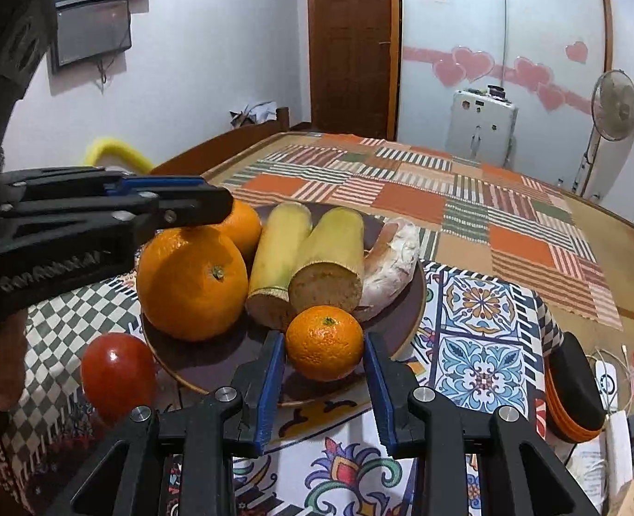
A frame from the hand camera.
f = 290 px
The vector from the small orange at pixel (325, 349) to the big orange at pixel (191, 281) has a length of 7.3 centimetres.
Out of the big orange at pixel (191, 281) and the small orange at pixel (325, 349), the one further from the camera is the big orange.
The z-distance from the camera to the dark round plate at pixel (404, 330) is 14.8 centimetres.
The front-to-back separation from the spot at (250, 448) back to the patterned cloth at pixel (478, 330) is 11.2 centimetres.
